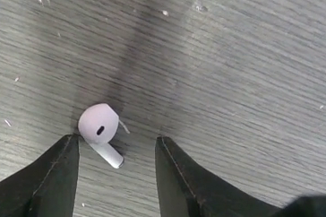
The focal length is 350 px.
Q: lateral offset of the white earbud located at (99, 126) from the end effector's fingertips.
7 mm left.
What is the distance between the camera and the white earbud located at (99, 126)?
143 mm from the camera.
